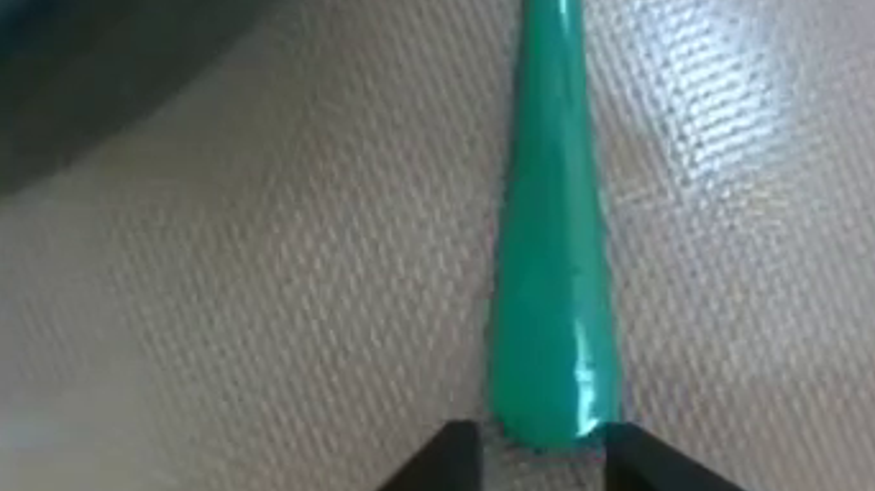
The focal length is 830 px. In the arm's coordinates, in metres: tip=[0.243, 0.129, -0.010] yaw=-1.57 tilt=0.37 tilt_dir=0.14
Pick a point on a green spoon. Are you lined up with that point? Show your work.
Green spoon: at (551, 387)
Spot straight below the gripper: (545, 452)
Error right in the picture ≈ 0.000 m
Error up in the picture ≈ 0.009 m
Picture right, in the arm's axes = (cos(yaw), sin(yaw)) = (cos(-1.57), sin(-1.57)) = (0.001, -1.000)
Picture up, in the arm's axes = (-sin(yaw), cos(yaw)) = (1.000, 0.001)
Move = error right * picture right + error up * picture up = 0.000 * (0.001, -1.000) + 0.009 * (1.000, 0.001) = (0.009, 0.000) m
New position = tip + move = (0.243, 0.129) + (0.009, 0.000) = (0.252, 0.129) m
Distance to move = sqrt(0.009^2 + 0.000^2) = 0.009 m
Lined up (within 0.02 m)? 0.009 < 0.02, so yes
